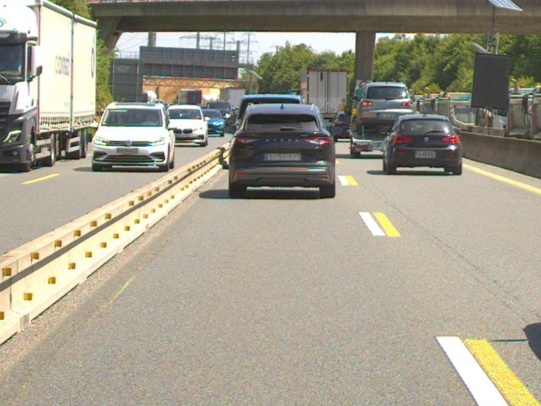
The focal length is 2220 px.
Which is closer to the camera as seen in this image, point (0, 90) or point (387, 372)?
point (387, 372)

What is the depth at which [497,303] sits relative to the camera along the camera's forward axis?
17434 millimetres

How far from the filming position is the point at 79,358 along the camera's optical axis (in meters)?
13.5

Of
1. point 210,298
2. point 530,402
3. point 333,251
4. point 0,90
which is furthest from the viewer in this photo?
point 0,90

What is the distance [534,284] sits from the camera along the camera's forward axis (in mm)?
19483

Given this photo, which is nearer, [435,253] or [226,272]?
[226,272]

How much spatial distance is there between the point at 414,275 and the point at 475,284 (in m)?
0.90

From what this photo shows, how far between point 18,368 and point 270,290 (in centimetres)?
565

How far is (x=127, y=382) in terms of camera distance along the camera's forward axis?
12.4m

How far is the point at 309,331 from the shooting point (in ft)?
49.7

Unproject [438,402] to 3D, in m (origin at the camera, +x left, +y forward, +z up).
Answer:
(-0.87, 11.56, -1.03)

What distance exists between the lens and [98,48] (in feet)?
202

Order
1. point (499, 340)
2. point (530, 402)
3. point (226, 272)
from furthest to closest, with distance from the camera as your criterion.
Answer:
point (226, 272)
point (499, 340)
point (530, 402)

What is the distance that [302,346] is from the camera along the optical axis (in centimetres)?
1428

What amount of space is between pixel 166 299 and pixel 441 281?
10.1ft

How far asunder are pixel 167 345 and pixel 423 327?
2052mm

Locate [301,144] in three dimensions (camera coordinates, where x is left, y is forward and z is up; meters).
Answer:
(-0.52, 36.82, 0.96)

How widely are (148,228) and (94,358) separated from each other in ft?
36.1

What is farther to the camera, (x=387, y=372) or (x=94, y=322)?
(x=94, y=322)

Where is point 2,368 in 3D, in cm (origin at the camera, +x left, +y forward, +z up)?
(155, 1291, -95)

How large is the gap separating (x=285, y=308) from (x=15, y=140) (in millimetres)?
34150

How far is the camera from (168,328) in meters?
15.4

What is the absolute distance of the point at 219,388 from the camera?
1216 centimetres
